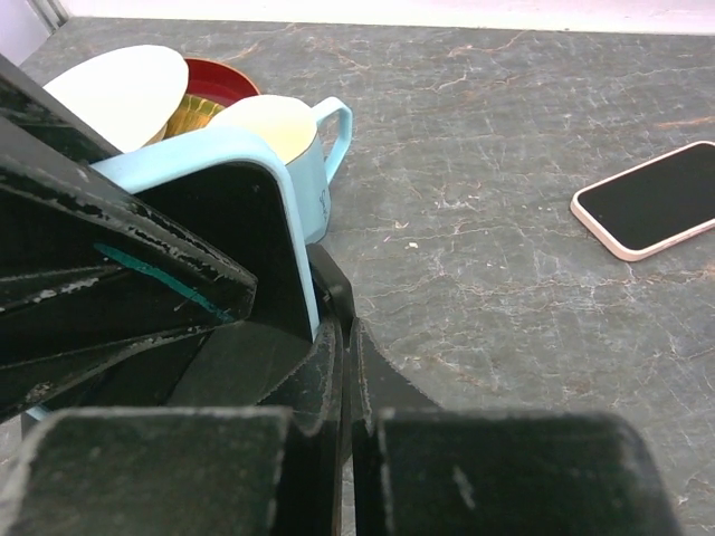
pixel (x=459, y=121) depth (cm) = 45.4
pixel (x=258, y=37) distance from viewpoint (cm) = 59.0
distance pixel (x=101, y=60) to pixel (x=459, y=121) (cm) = 39.4
